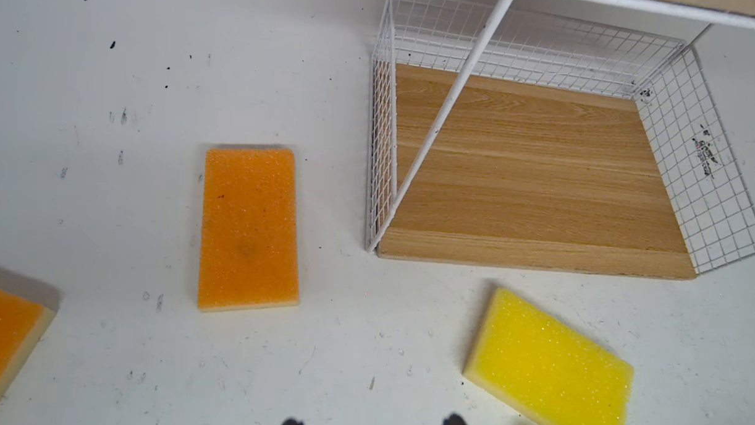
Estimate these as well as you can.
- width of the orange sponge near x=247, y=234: 66 millimeters
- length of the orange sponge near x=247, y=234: 116 millimeters
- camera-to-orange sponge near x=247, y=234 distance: 305 millimeters
